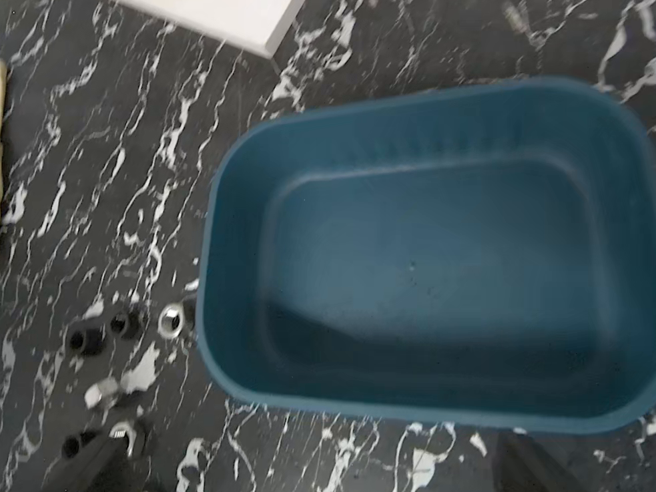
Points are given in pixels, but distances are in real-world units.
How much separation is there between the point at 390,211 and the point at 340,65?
5.13 inches

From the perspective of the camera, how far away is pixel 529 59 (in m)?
0.311

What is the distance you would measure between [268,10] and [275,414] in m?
0.310

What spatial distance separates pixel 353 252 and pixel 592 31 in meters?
0.216

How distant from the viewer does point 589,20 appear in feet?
0.993

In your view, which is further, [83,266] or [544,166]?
[83,266]

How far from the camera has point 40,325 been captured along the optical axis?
40.2 centimetres

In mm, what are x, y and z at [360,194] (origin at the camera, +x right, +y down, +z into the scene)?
(23, -36, 325)

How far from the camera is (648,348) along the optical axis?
21.8cm

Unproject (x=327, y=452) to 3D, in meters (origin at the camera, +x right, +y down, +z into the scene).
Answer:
(-0.001, 0.120, 0.298)

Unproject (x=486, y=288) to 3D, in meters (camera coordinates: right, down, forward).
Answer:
(0.098, 0.023, 0.284)

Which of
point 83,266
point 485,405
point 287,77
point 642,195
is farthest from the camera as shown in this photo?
point 83,266

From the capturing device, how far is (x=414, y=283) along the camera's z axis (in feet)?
0.983

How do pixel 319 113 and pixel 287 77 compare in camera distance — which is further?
pixel 287 77

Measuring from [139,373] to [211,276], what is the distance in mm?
130

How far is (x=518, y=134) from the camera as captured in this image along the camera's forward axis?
0.279 meters

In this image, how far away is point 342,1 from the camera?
0.376 metres

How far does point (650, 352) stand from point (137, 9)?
1.712ft

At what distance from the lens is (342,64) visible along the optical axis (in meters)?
0.360

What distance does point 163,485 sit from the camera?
1.078 feet

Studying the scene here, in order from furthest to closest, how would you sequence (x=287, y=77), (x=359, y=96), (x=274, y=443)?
(x=287, y=77) > (x=359, y=96) > (x=274, y=443)

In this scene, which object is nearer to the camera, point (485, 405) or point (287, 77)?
point (485, 405)

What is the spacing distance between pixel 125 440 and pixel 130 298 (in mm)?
101
